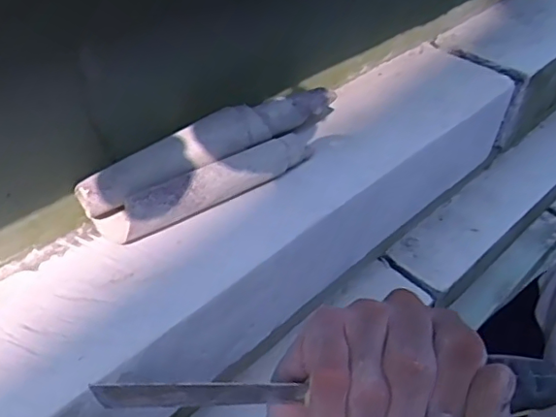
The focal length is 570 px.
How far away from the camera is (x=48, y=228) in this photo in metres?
0.297

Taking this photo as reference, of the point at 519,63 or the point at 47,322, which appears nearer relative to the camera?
the point at 47,322

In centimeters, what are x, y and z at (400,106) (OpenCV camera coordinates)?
(8.9, -7.4, 41.6)

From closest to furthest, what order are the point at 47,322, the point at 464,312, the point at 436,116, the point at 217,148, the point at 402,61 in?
the point at 47,322
the point at 217,148
the point at 436,116
the point at 402,61
the point at 464,312

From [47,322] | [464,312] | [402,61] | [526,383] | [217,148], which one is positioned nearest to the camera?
[526,383]

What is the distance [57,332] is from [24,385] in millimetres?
28

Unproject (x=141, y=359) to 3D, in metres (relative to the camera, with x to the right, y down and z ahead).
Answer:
(-0.063, 0.069, 0.263)

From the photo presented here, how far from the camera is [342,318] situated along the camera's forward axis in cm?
24.5

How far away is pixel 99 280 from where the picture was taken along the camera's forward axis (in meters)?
0.288

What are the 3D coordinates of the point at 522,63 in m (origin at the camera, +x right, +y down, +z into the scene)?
(0.200, -0.119, 0.468)

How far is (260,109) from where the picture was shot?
1.119 feet

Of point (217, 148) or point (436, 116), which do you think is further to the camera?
point (436, 116)

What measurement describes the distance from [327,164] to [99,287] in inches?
6.30

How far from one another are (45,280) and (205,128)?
4.55 inches

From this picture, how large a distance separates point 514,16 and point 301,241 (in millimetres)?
355

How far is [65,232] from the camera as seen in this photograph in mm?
305

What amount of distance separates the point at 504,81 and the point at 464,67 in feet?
0.117

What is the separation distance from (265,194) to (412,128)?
124 millimetres

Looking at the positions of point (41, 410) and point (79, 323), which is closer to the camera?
point (41, 410)

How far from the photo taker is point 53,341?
261mm

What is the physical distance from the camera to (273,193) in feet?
1.129

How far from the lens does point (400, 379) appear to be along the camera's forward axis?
0.702 feet

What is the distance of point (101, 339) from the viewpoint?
262 mm
